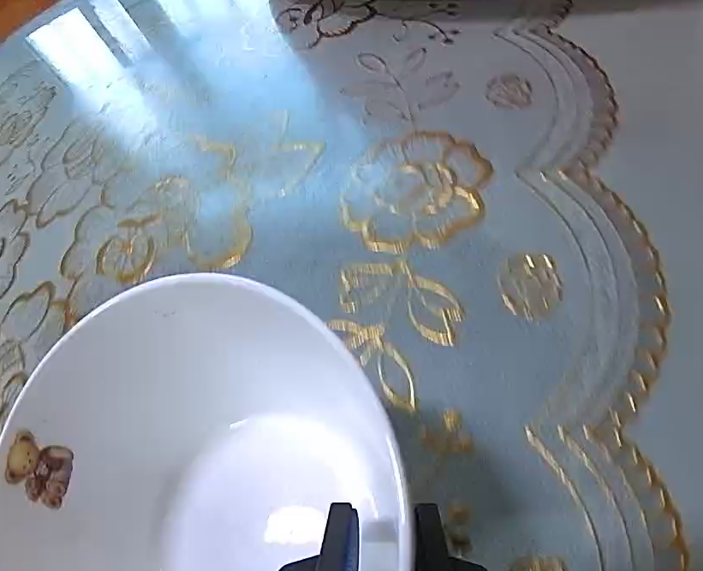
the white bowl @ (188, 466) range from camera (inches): 5.4
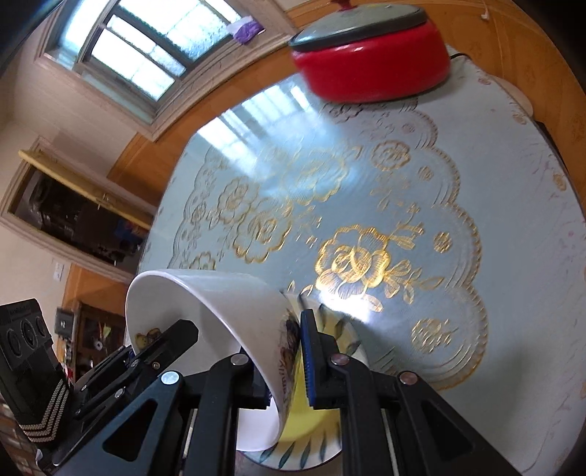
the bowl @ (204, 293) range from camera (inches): 3.1
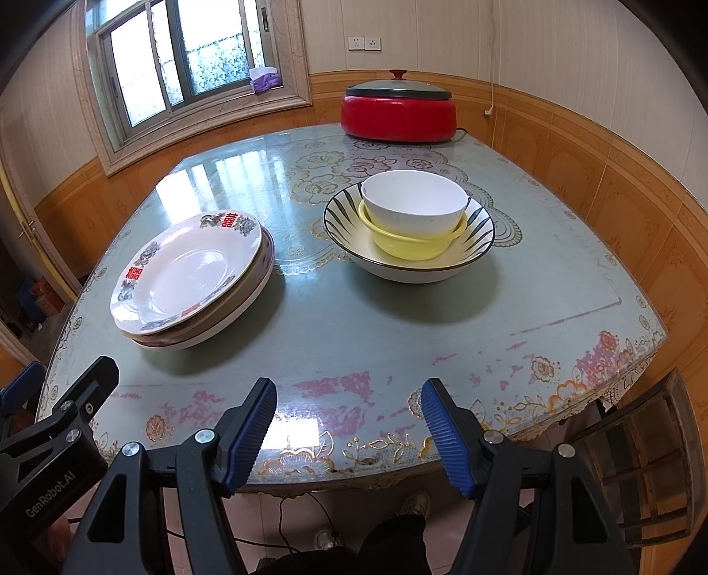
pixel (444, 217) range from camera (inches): 8.6
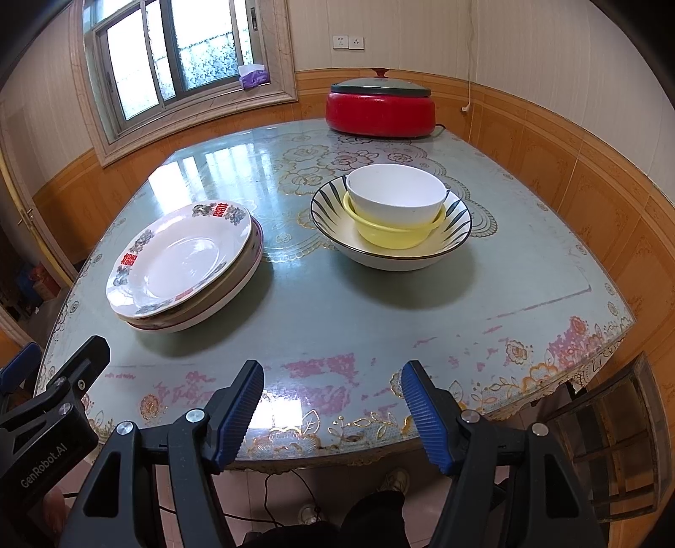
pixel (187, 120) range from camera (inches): 42.5
